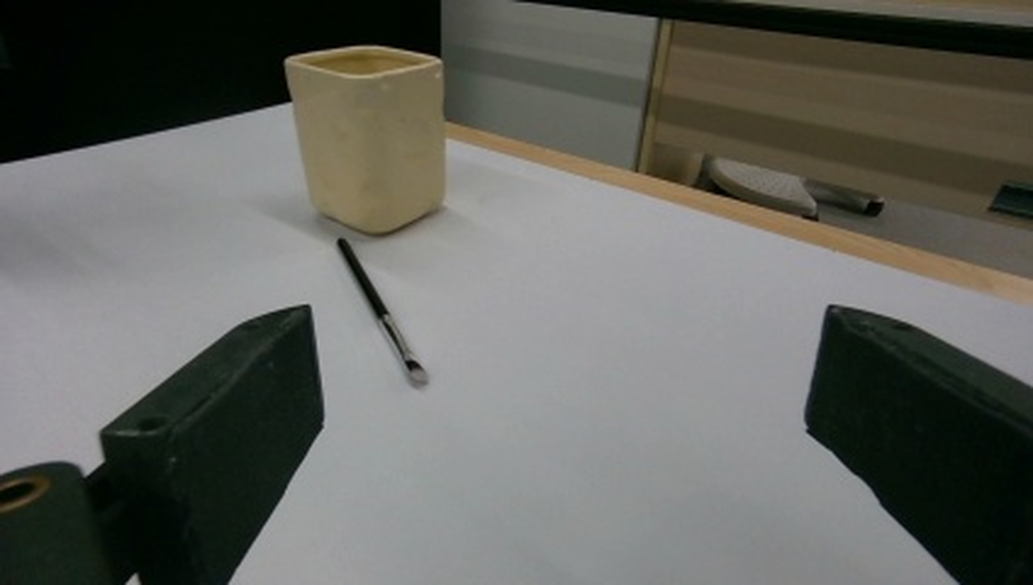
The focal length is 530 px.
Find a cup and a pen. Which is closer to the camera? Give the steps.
Cup: at (366, 91), depth ≈ 31.1 cm
Pen: at (417, 374), depth ≈ 25.0 cm
Compare the depths: 25.0 < 31.1
Closer: pen
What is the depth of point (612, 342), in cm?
28.3
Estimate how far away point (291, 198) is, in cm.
42.0
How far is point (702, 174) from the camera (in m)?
2.058
